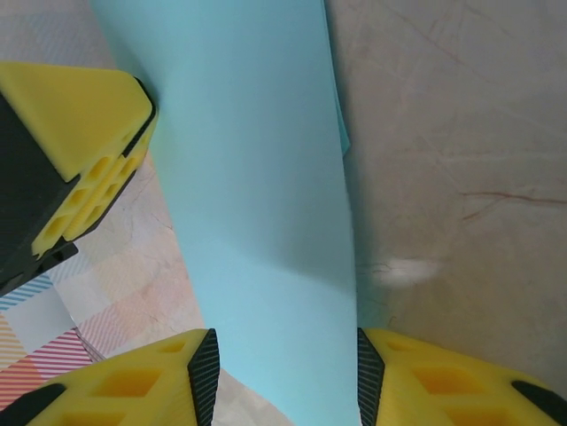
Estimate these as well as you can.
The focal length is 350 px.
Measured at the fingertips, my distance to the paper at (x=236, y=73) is seven centimetres.
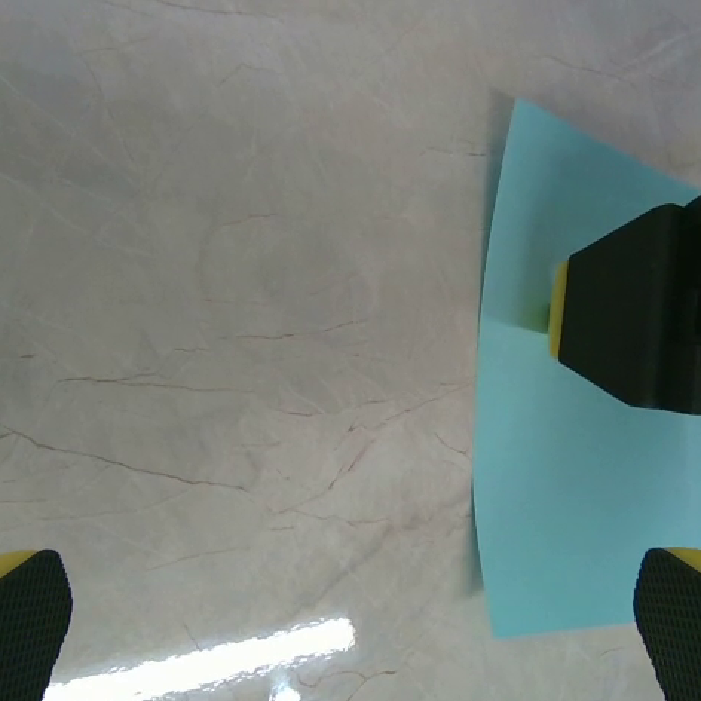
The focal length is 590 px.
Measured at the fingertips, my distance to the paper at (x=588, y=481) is nineteen centimetres.
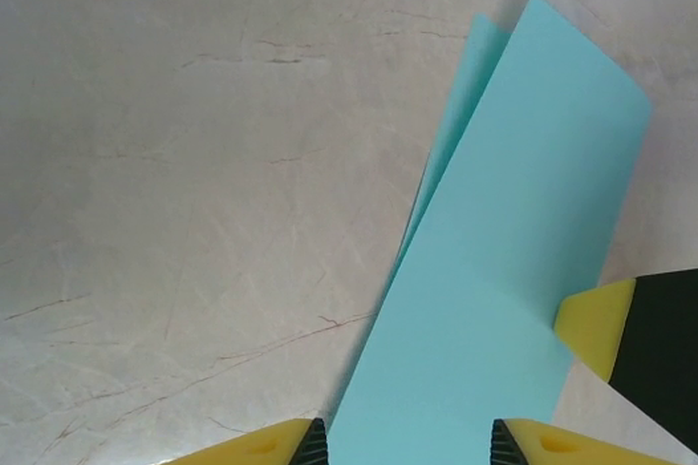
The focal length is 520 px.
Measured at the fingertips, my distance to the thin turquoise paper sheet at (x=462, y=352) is eleven centimetres.
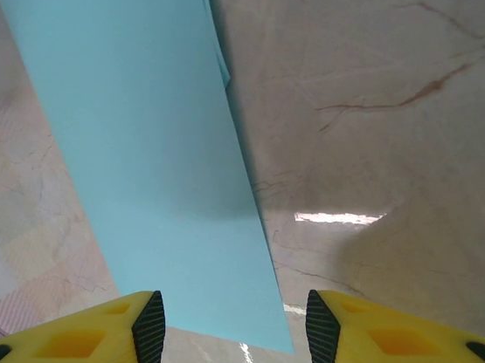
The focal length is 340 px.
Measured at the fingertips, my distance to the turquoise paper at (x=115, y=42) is nine centimetres.
